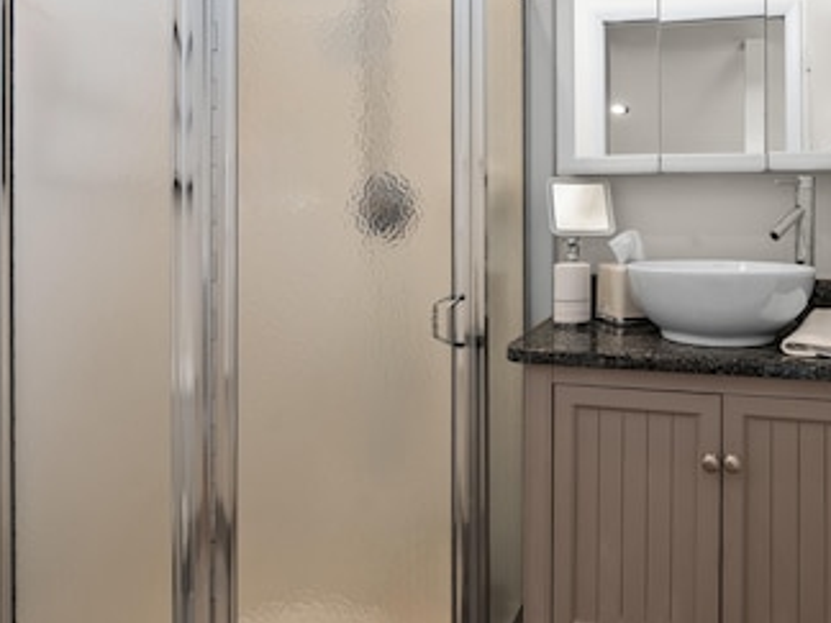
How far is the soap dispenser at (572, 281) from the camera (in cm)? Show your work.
Endpoints: (572, 237), (572, 325)
True size ≈ 22.8 cm
Size in the image = 325 - 237 = 88 px
Focal length ≈ 760 px
Depth = focal length * true size / size in the image = 760 * 22.8 / 88 = 196.9 cm
